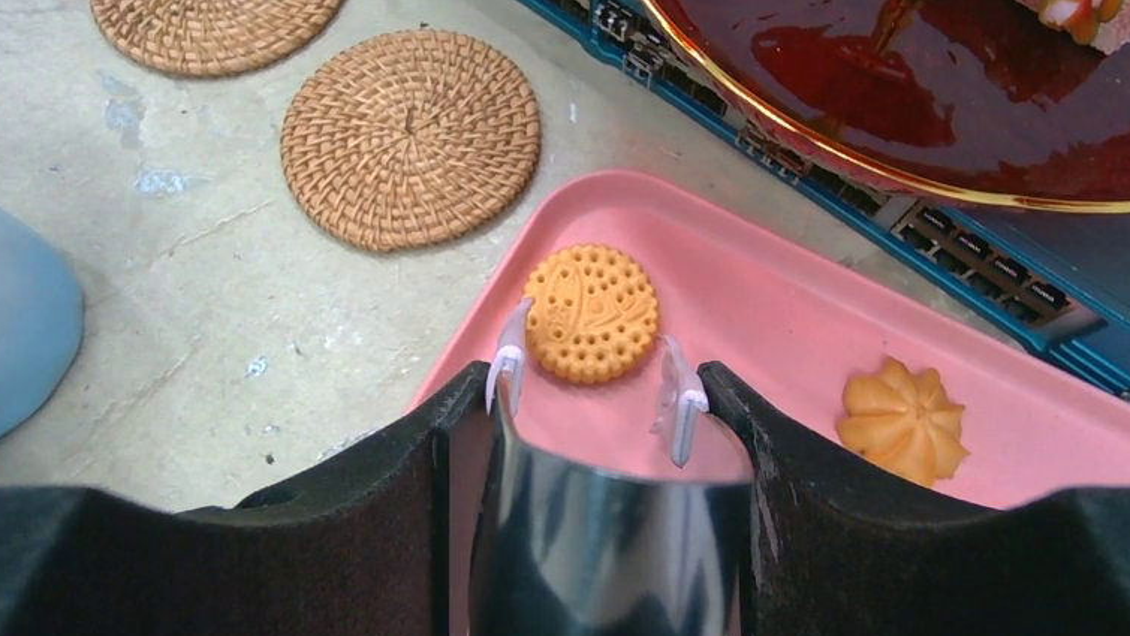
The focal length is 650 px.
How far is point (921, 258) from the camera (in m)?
0.24
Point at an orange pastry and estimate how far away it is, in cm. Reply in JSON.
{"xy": [901, 424], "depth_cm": 20.9}
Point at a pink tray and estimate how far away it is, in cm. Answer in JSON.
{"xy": [770, 312], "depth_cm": 23.1}
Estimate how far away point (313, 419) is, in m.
0.22
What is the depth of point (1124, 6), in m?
0.20
